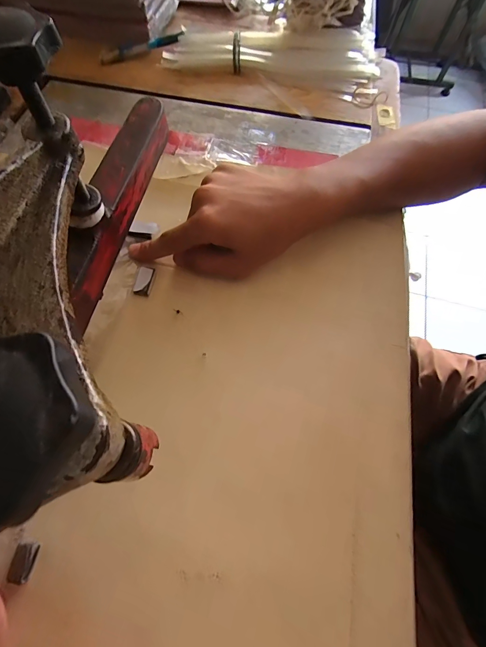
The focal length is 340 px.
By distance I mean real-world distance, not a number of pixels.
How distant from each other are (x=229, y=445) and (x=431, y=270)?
4.734 ft

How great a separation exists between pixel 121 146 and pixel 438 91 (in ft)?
9.09

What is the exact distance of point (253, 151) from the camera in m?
0.37

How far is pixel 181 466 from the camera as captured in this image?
0.789 ft

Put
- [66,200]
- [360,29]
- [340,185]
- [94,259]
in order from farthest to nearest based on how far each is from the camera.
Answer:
1. [360,29]
2. [340,185]
3. [94,259]
4. [66,200]

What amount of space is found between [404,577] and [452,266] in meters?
1.44

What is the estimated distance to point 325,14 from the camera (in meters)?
0.44

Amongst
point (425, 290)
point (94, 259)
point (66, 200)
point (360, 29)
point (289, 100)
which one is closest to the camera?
point (66, 200)

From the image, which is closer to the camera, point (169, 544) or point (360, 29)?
point (169, 544)

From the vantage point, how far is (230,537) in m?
0.23

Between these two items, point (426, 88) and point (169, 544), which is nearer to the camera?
point (169, 544)

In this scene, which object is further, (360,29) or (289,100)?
(360,29)

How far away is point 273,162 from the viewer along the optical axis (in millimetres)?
360

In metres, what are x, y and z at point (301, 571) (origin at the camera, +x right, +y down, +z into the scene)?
(0.035, 0.147, 0.220)

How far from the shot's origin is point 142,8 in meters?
0.41

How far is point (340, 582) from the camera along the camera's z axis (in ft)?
0.73

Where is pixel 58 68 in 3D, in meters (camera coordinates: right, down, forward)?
(-0.251, -0.347, 0.419)

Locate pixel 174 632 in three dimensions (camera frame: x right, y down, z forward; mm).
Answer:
(-39, 172, 206)

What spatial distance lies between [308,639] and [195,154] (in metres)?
0.40

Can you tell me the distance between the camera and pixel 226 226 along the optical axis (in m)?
0.26

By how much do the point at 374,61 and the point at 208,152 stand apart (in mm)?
301

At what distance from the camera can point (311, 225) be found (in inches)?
11.16

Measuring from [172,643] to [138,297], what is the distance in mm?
222
